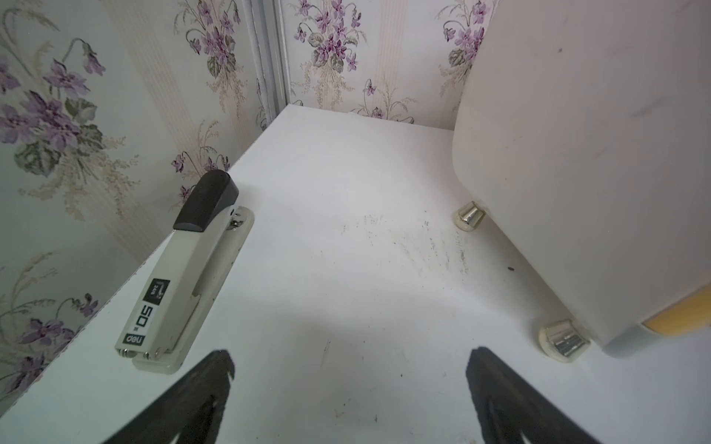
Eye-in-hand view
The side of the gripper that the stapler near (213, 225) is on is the left.
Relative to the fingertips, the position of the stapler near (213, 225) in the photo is higher.
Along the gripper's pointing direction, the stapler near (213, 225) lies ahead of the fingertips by 4.8 inches.
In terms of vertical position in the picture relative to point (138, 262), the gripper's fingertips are further down.
